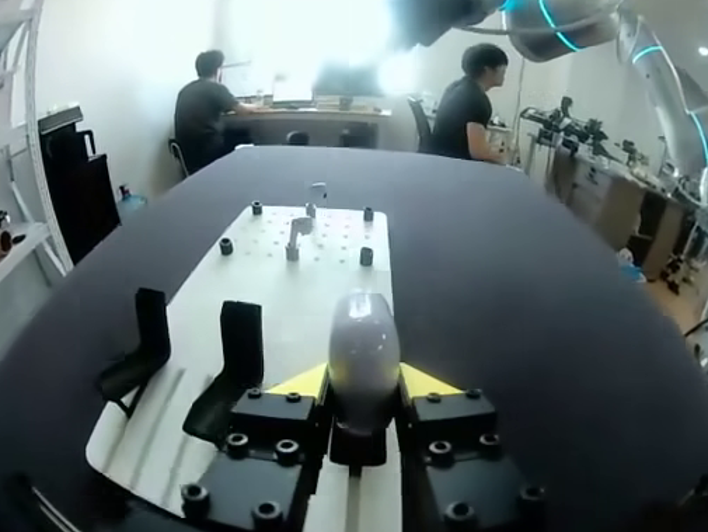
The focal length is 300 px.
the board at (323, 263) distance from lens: 0.234 m
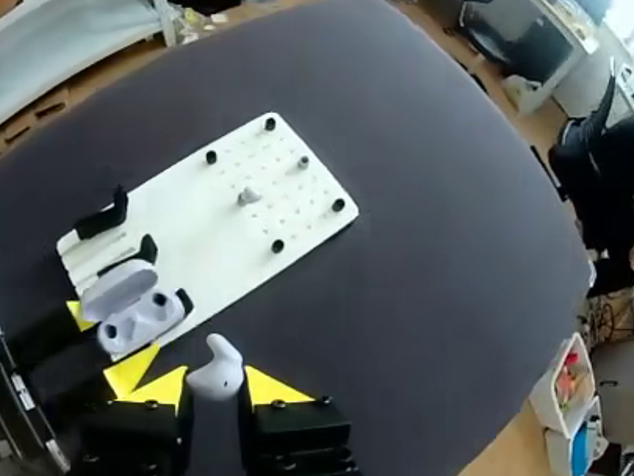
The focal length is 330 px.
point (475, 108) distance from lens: 0.474 m
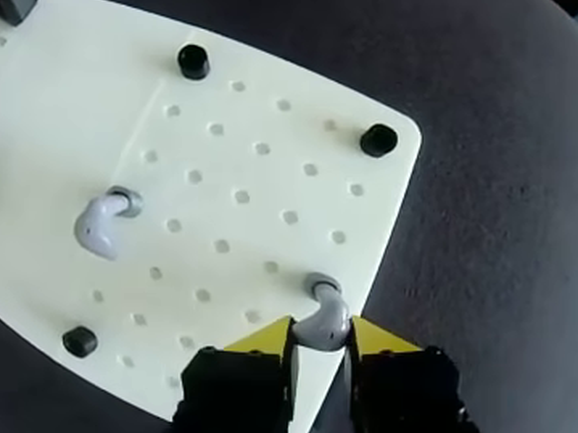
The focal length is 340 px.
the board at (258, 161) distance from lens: 0.131 m
